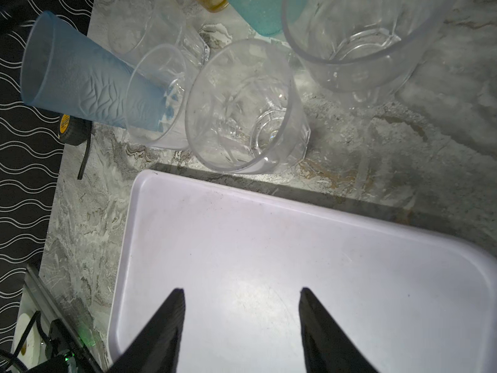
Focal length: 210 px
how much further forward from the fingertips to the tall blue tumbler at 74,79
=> 0.157 m
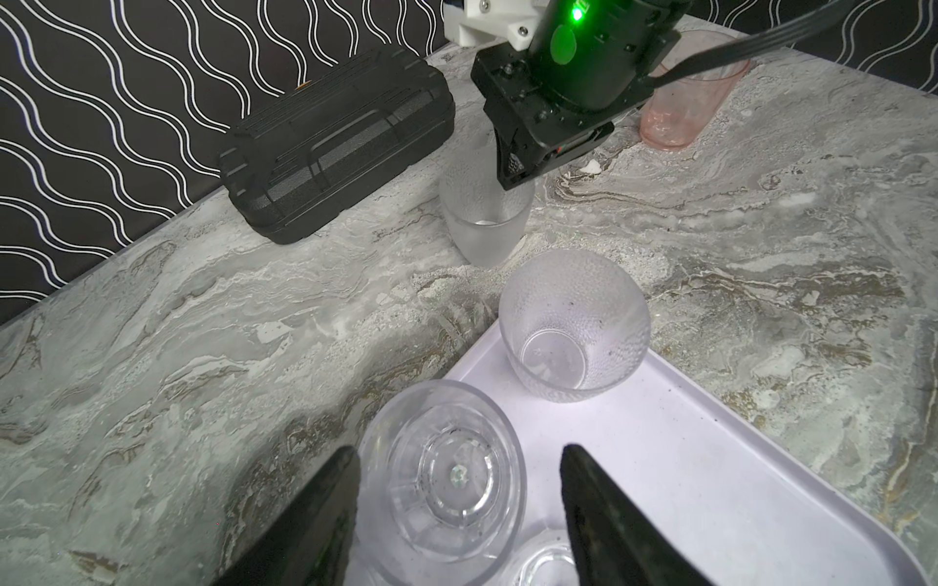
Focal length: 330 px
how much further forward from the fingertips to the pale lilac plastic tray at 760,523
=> 0.051 m
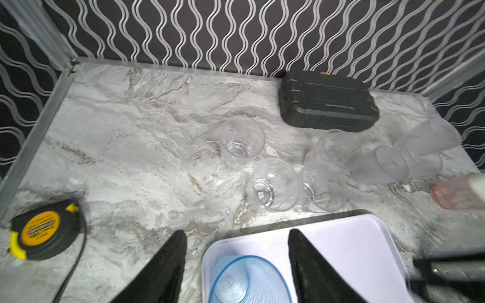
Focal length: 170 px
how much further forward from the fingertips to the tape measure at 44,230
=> 0.097 m
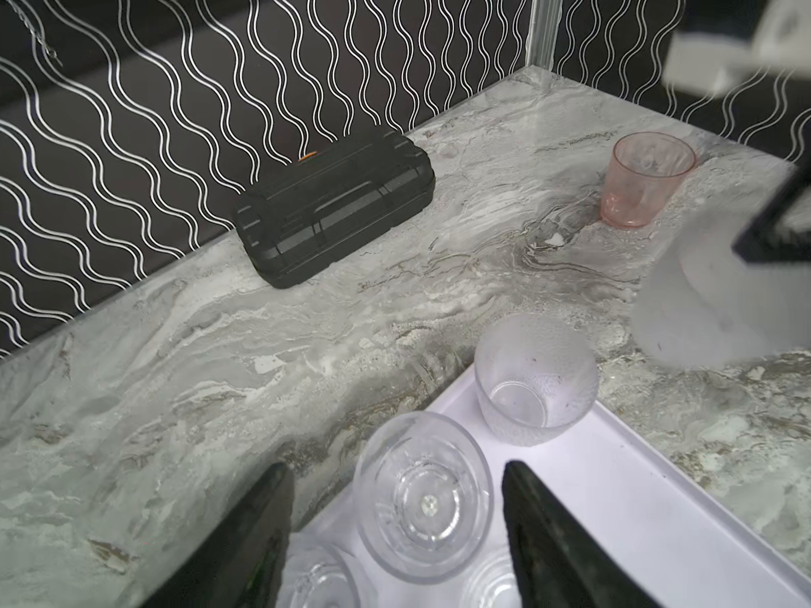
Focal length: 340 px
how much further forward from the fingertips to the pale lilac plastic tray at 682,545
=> 0.072 m
